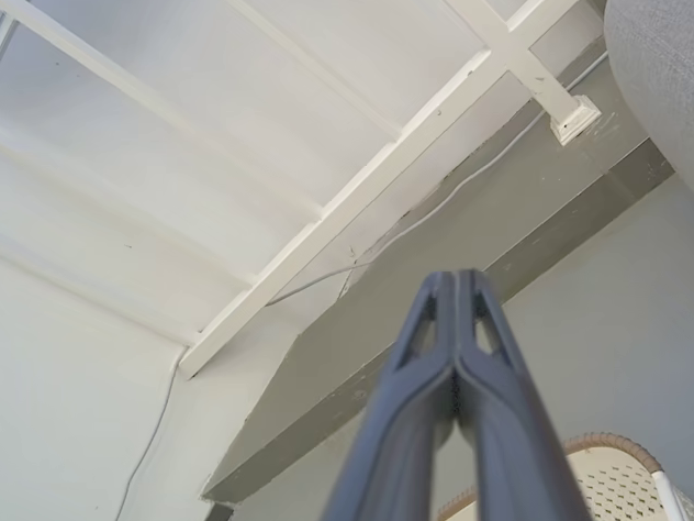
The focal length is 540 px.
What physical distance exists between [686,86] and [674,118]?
3.4 centimetres

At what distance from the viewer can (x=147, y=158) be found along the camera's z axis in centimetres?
109.0

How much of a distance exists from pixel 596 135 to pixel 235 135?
672 millimetres

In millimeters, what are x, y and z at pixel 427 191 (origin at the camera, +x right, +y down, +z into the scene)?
(165, -138, 1074)

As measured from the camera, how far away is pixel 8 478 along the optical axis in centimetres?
99.7

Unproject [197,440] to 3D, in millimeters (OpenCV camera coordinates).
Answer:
(-289, 356, 1140)

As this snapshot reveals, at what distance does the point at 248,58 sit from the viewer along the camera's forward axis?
0.987 m

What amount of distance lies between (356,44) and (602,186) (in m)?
0.515

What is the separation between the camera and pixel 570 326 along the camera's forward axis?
676 millimetres

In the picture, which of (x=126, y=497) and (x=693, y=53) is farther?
(x=126, y=497)

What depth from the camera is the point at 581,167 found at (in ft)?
2.317

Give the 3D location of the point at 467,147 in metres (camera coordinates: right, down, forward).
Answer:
(0.235, -0.218, 1.019)

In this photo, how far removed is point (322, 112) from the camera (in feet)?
3.412

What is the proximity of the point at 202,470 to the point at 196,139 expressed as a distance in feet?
2.249

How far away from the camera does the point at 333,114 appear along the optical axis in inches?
41.01

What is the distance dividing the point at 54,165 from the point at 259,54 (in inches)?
14.81

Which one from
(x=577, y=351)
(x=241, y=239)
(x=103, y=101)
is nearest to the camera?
(x=577, y=351)

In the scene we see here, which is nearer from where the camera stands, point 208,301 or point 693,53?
point 693,53

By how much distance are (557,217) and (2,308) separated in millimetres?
908

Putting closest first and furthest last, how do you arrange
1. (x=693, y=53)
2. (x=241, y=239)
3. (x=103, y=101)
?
(x=693, y=53), (x=103, y=101), (x=241, y=239)

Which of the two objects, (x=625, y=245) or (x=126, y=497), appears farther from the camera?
(x=126, y=497)

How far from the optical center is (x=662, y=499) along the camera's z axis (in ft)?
1.085

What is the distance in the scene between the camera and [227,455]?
3.810 ft
